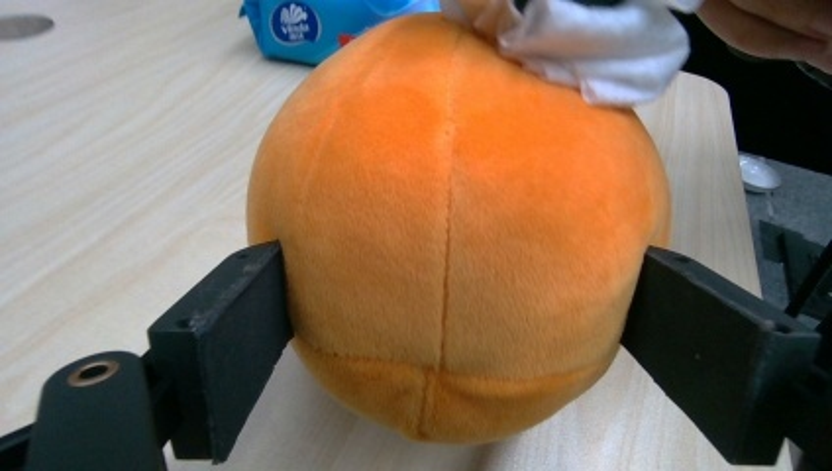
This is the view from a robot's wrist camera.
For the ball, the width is 0.080m.
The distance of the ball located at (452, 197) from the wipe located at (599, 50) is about 0.050m.
